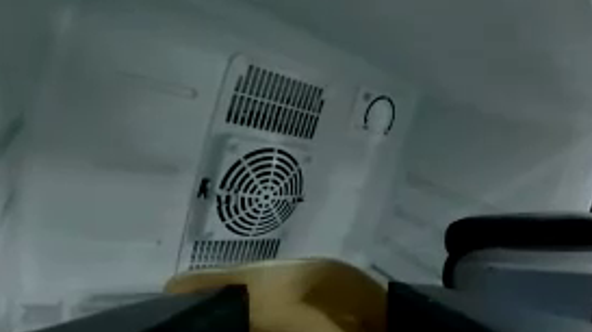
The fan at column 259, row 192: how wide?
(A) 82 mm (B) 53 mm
(A) 82 mm
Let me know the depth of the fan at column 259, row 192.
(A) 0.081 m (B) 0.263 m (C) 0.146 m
(B) 0.263 m
